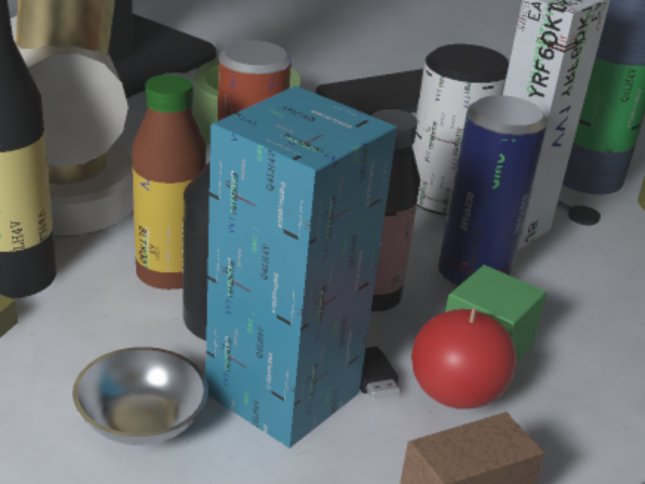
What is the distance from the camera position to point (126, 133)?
91.2 cm

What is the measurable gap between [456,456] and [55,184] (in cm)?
38.8

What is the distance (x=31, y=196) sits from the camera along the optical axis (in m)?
0.661

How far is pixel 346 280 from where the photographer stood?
56.5 centimetres

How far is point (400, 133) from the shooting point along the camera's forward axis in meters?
0.651

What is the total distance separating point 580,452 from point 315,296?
0.199 m

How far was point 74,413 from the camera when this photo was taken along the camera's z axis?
603 millimetres

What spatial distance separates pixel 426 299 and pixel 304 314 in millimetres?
211

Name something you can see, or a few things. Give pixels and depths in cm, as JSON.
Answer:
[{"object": "bowl", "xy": [139, 394], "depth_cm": 61.7}]

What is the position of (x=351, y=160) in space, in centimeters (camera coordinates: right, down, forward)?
(1.4, -4.1, 51.7)

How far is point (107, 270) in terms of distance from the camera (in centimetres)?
73.3

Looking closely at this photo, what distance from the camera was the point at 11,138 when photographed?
0.631m

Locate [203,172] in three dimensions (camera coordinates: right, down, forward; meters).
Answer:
(-0.075, -0.044, 0.634)

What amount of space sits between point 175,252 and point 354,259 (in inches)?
7.25

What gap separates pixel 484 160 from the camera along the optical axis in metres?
0.689
